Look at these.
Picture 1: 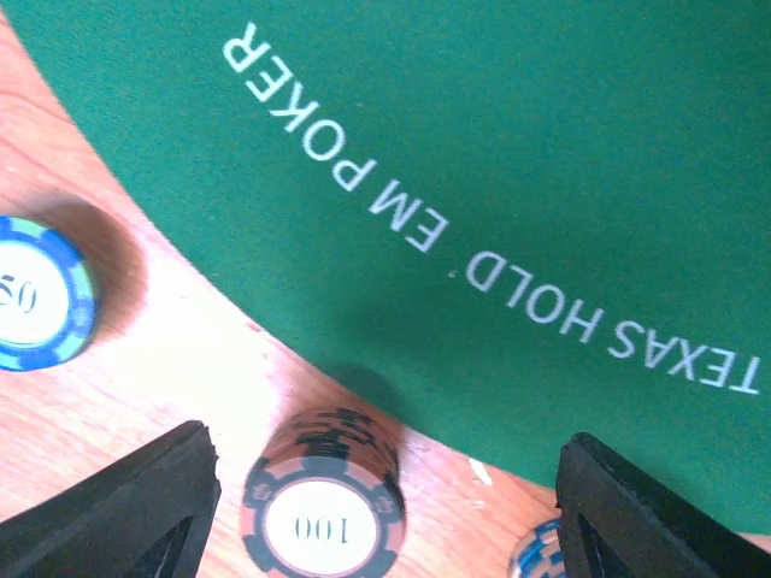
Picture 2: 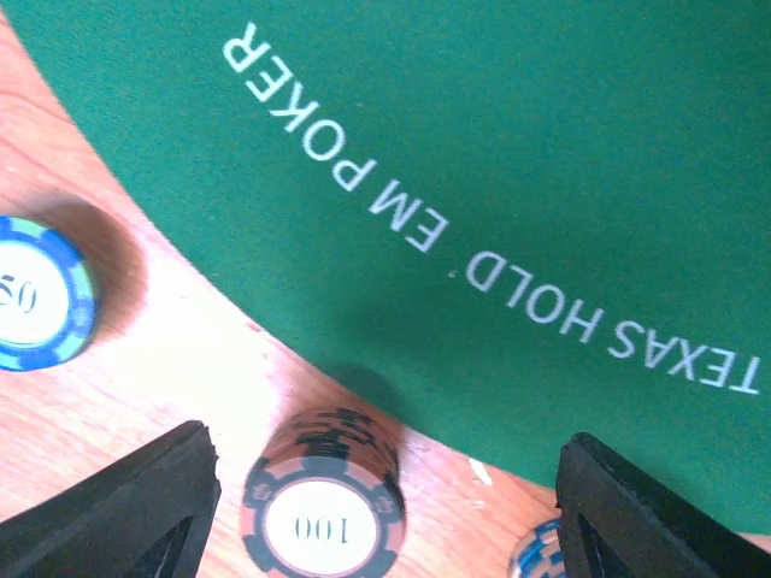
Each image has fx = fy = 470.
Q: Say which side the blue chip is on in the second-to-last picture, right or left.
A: left
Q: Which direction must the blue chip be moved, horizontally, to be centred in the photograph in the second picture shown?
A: right
